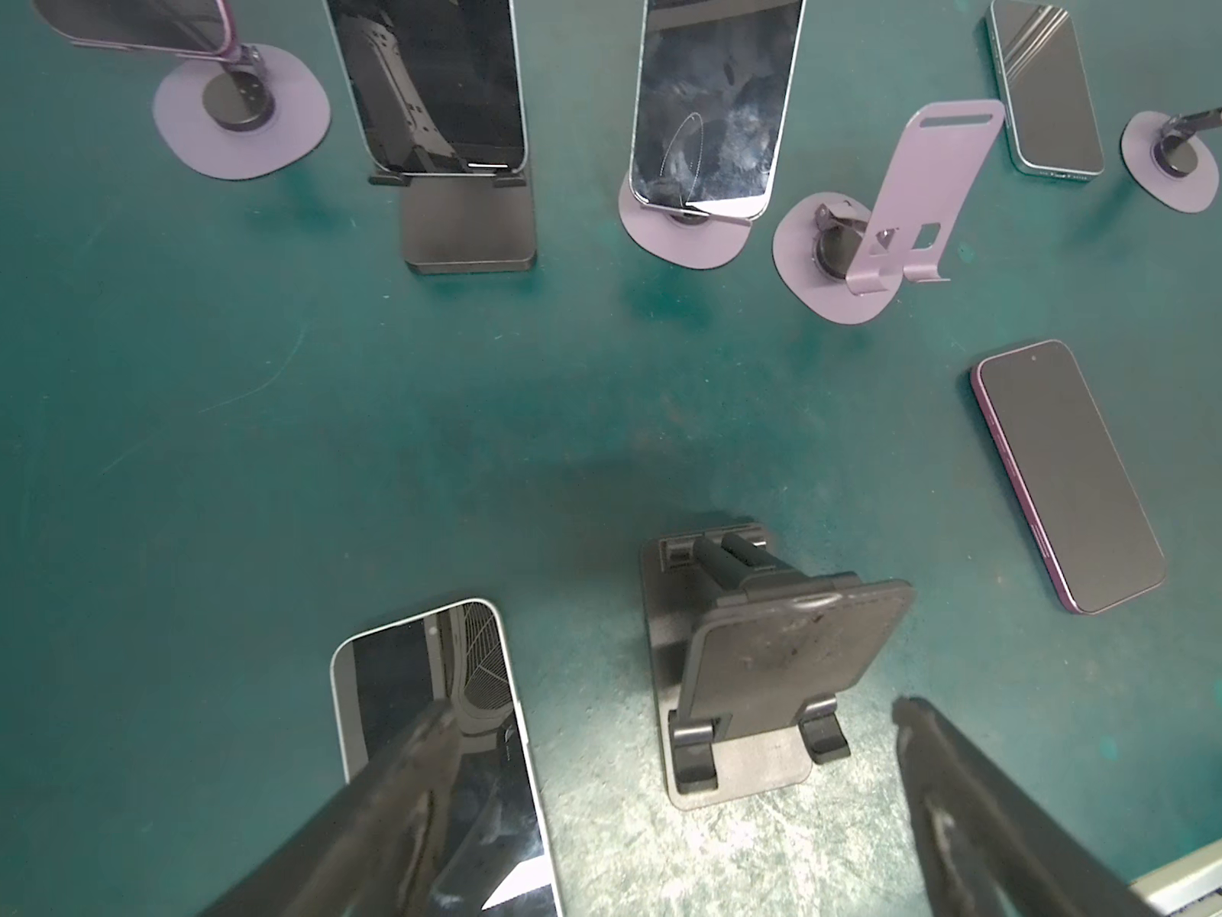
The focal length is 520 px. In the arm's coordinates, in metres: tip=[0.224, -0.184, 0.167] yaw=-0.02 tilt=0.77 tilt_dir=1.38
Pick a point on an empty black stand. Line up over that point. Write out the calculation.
Empty black stand: at (777, 659)
Going straight down, the gripper lands at: (615, 657)
Gap right in the image ≈ 0.045 m
Gap up in the image ≈ 0.006 m
Image right, in the arm's axes = (cos(yaw), sin(yaw)) = (cos(-0.02), sin(-0.02)) = (1.000, -0.020)
Image up, in the arm's axes = (-sin(yaw), cos(yaw)) = (0.020, 1.000)
Move = gap right × image right + gap up × image up = 0.045 × (1.000, -0.020) + 0.006 × (0.020, 1.000) = (0.045, 0.005) m
Goal = tip + move = (0.224, -0.184) + (0.045, 0.005) = (0.269, -0.179) m
Distance to move = √(0.045² + 0.005²) = 0.045 m
Lined up before the move (within 0.02 m)? 0.045 ≥ 0.02, so no
